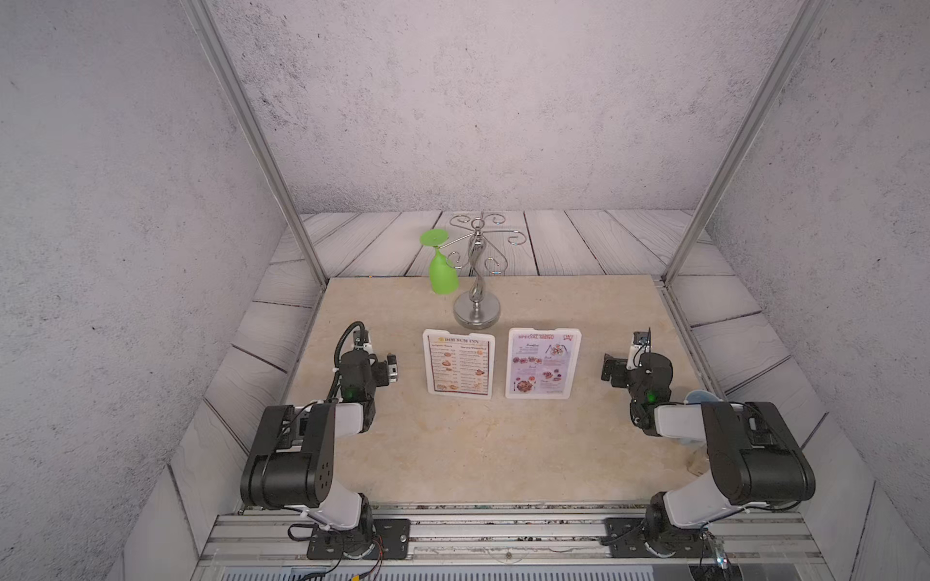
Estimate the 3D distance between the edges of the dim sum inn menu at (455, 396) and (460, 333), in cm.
20.2
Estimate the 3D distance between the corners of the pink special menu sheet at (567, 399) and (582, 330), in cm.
21.0
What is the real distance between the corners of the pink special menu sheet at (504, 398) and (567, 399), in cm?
16.2
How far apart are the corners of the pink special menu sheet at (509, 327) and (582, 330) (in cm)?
16.7
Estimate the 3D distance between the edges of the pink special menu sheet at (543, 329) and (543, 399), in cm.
20.7
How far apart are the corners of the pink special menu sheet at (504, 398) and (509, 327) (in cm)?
21.1
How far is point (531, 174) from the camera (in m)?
0.996
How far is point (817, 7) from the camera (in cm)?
70.1
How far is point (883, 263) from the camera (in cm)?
60.8
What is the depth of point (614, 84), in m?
0.829
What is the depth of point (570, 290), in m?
1.214
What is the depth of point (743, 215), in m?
0.932
